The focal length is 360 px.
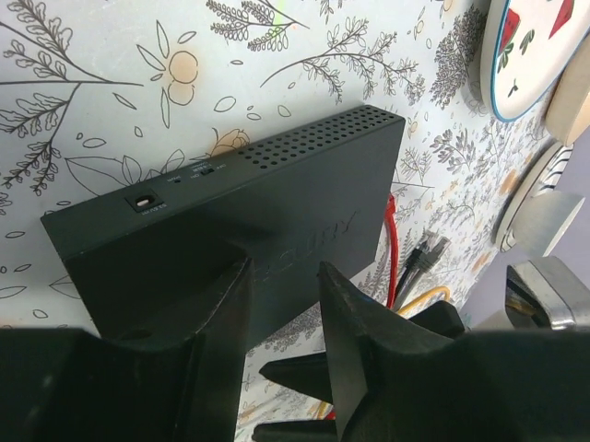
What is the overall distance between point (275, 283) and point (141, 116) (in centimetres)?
9.3

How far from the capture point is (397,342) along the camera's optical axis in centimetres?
6.8

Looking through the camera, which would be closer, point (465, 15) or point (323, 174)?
point (323, 174)

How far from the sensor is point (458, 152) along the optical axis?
0.31m

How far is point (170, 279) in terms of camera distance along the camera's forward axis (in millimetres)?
125

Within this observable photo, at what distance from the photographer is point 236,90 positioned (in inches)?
5.38

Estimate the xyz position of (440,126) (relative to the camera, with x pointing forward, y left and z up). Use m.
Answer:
(0.265, -0.113, 0.072)

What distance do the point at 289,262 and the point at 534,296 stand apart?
11.4 centimetres

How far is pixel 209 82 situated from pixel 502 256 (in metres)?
0.76

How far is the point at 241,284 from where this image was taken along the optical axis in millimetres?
115

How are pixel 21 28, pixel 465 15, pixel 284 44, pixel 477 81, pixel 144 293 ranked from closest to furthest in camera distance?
pixel 21 28
pixel 144 293
pixel 284 44
pixel 465 15
pixel 477 81

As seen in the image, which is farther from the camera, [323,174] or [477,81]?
[477,81]

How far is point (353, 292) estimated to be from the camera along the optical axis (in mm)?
104

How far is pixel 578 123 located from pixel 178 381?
1.766 ft

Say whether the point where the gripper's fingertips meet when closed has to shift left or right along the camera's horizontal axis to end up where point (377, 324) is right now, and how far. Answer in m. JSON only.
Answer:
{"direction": "right", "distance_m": 0.022}

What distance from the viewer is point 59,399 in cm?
3.0

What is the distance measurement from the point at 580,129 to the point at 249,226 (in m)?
0.51

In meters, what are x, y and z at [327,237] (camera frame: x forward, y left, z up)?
(0.184, -0.020, -0.006)

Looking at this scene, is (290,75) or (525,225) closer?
(290,75)

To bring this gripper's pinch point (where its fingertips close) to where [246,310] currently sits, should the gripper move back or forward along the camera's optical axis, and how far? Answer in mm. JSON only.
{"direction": "back", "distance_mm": 21}

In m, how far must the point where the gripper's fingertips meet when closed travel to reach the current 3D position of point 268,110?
0.07

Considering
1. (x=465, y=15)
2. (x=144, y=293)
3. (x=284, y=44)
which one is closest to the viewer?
(x=144, y=293)

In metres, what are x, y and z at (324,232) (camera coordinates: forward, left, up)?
(0.181, -0.019, -0.004)

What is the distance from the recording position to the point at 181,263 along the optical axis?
0.12 m

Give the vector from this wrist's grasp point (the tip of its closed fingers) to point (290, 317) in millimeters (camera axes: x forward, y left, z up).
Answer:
(52, -3, -34)

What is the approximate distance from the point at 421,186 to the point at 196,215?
0.23 m

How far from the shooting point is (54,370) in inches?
1.21
